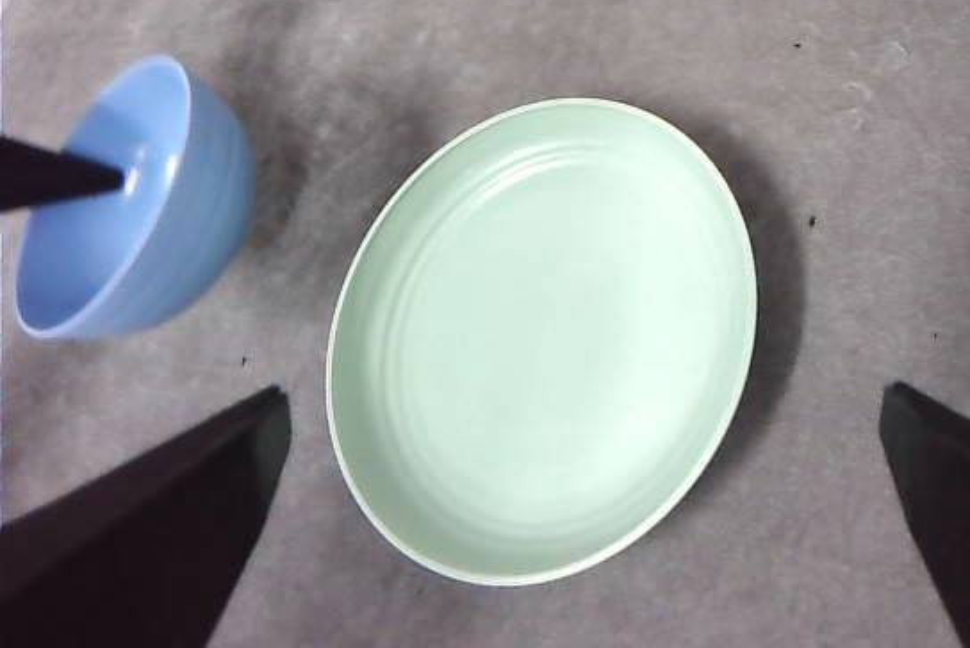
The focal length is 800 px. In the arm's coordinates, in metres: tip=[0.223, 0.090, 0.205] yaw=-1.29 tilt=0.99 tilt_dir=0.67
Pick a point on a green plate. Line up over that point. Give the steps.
Green plate: pixel (541, 340)
Where the gripper would land: (865, 550)
Offset right in the picture ≈ -0.119 m
Offset up in the picture ≈ 0.088 m
Picture right, in the arm's axes = (cos(yaw), sin(yaw)) = (cos(-1.29), sin(-1.29)) = (0.277, -0.961)
Picture up, in the arm's axes = (-sin(yaw), cos(yaw)) = (0.961, 0.277)
Move = offset right * picture right + offset up * picture up = -0.119 * (0.277, -0.961) + 0.088 * (0.961, 0.277) = (0.052, 0.139) m
Goal = tip + move = (0.223, 0.090) + (0.052, 0.139) = (0.275, 0.229) m
Distance to move = sqrt(0.052^2 + 0.139^2) = 0.148 m
Already lined up (within 0.02 m)? 0.148 >= 0.02, so no
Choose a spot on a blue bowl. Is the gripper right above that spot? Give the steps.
Blue bowl: pixel (113, 241)
Where the gripper would land: (865, 550)
Offset right in the picture ≈ -0.342 m
Offset up in the picture ≈ 0.160 m
Picture right, in the arm's axes = (cos(yaw), sin(yaw)) = (cos(-1.29), sin(-1.29)) = (0.277, -0.961)
Picture up, in the arm's axes = (-sin(yaw), cos(yaw)) = (0.961, 0.277)
Move = offset right * picture right + offset up * picture up = -0.342 * (0.277, -0.961) + 0.160 * (0.961, 0.277) = (0.059, 0.373) m
Goal = tip + move = (0.223, 0.090) + (0.059, 0.373) = (0.282, 0.463) m
Distance to move = sqrt(0.059^2 + 0.373^2) = 0.378 m
Lined up (within 0.02 m)? 0.378 >= 0.02, so no
